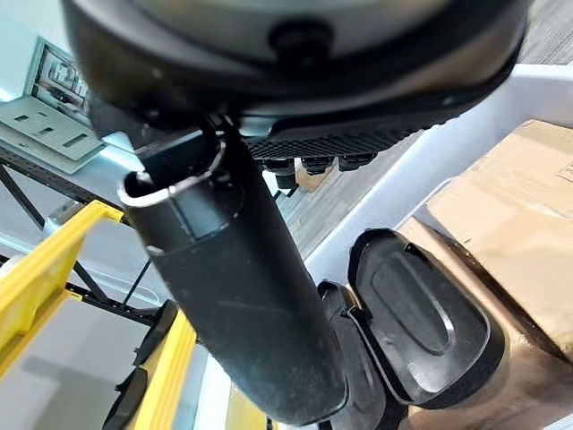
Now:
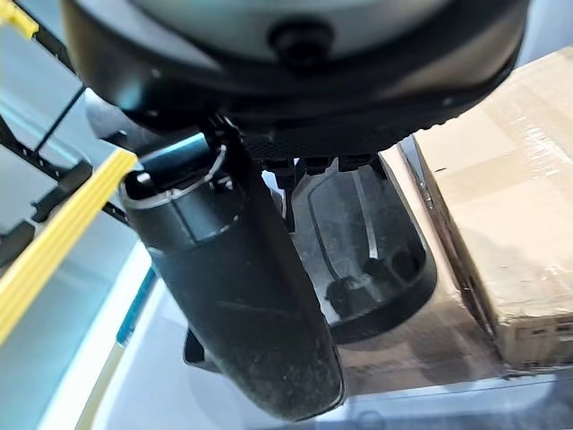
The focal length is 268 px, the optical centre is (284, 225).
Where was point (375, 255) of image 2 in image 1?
[451, 326]
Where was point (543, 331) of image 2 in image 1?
out of view
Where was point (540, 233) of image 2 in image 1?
[560, 274]
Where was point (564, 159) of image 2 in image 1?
[553, 214]
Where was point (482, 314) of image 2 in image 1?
[550, 346]
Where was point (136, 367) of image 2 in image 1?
out of view
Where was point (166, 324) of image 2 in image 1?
hidden
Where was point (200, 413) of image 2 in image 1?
out of view
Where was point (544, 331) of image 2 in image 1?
out of view
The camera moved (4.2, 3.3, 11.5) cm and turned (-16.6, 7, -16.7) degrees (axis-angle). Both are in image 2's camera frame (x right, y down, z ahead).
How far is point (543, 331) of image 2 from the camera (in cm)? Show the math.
Same point in image 1: out of view, so can't triangulate
Depth by eye ~ 18.5 cm
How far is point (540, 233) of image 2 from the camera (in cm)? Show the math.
Same point in image 1: (560, 274)
Lens distortion: small
Without the rotation = (560, 274) rotated by (16.6, -7, 16.7) degrees = (479, 258)
Shift in x = 479 - 540 = -61 px
Pixels from centre = 479 - 284 = 195 px
Depth = (focal length * move right - pixels from centre * move ahead) / shift = (268 * 4.2 - 195 * 11.5) / (-61) = (1125.6 - 2242.5) / (-61) = -1116.9 / (-61) = 18.3 cm
